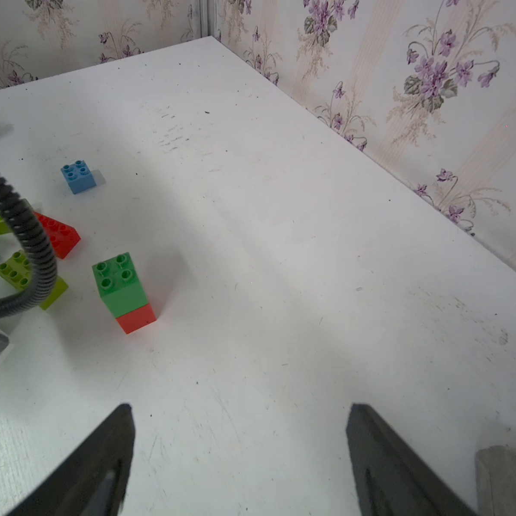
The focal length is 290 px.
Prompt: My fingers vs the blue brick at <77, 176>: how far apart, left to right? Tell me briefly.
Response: I'd say 8.6 in left.

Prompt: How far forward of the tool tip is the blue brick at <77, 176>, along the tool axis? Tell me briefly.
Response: 12.7 in or so.

